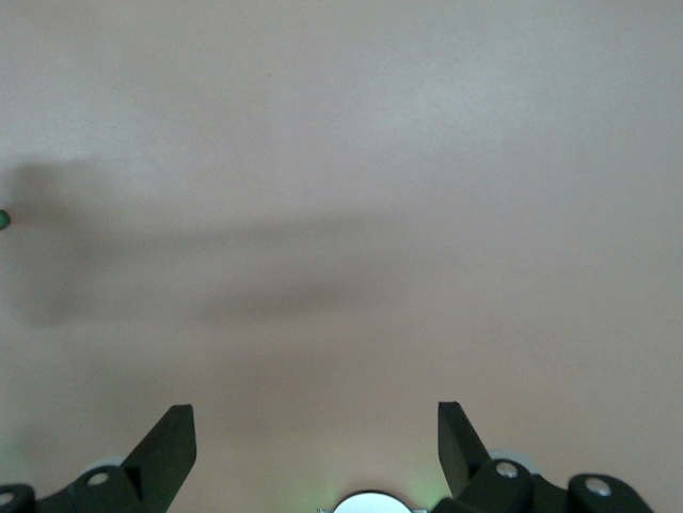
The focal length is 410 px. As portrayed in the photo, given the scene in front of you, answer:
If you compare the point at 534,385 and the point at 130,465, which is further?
the point at 534,385

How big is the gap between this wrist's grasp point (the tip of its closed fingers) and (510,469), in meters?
0.081

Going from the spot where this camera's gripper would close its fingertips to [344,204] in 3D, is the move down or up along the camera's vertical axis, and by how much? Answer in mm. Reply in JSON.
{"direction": "up", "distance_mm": 135}

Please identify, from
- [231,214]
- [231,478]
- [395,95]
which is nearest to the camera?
[395,95]

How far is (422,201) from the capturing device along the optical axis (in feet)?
1.878

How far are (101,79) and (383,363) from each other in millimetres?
576

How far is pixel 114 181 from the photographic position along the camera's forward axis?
1.976 feet

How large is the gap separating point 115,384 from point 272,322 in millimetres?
300

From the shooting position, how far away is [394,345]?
630 millimetres

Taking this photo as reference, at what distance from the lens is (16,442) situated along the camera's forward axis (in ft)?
2.427

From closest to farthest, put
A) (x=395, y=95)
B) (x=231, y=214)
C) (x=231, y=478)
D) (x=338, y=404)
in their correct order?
(x=395, y=95)
(x=231, y=214)
(x=338, y=404)
(x=231, y=478)

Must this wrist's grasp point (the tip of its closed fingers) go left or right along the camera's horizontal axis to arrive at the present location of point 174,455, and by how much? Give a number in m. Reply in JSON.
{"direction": "left", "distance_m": 0.044}

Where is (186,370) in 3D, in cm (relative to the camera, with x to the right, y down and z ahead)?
(-25.8, 18.3, 67.0)

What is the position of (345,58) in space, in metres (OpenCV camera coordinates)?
(0.001, -0.260, 0.535)

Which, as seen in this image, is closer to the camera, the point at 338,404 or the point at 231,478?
the point at 338,404

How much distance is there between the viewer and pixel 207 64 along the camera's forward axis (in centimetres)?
55.1

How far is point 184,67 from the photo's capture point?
0.555 m

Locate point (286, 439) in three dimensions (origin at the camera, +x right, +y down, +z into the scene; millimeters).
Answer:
(-97, 304, 689)

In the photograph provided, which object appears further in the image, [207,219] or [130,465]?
[207,219]

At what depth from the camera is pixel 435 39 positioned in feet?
1.706

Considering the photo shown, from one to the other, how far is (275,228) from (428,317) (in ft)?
0.856

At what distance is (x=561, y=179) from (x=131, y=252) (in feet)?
2.061

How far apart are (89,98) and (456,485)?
0.666 metres

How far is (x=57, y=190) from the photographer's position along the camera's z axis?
61.3cm

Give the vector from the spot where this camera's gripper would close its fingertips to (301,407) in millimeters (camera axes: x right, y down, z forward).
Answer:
(-59, 183, 506)

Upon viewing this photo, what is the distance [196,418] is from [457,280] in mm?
484

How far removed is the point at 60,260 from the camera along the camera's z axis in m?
0.641
